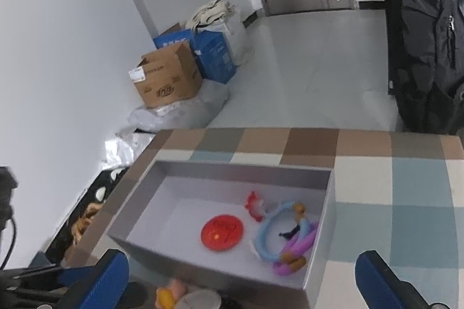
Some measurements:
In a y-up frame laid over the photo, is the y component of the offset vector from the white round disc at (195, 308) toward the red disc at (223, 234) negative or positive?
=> positive
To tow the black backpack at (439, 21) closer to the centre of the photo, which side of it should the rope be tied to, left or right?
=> left
